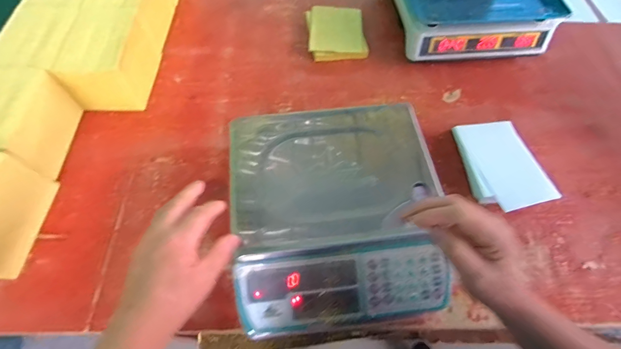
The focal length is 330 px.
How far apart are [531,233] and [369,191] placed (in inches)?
12.15

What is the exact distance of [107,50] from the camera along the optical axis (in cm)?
57.9

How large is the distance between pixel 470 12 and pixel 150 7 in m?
0.654

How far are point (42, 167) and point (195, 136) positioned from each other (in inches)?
9.74

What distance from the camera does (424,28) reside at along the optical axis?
2.175 feet

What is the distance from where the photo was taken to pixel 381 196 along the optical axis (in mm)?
467

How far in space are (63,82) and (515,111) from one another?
2.816ft

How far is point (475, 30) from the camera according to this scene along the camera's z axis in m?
0.687

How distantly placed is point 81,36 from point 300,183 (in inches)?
19.46

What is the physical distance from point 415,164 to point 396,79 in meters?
0.293

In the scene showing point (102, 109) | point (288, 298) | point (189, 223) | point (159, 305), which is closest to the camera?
point (159, 305)

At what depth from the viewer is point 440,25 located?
66.1 cm

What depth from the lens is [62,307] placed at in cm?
48.0

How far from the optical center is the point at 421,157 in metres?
0.491

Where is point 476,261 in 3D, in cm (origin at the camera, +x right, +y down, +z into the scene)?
(15.6, 8.2, 30.8)

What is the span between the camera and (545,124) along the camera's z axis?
65.9 cm

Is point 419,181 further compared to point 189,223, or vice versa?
point 419,181

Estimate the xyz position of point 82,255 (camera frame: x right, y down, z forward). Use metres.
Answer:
(-0.361, 0.128, 0.520)

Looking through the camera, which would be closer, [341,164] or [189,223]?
[189,223]

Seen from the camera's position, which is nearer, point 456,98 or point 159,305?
point 159,305

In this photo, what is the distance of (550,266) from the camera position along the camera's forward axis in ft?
1.726

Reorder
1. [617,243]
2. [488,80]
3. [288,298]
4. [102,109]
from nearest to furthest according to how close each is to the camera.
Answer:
[288,298]
[617,243]
[102,109]
[488,80]

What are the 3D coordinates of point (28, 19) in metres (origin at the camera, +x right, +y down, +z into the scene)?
(-0.523, -0.287, 0.609)
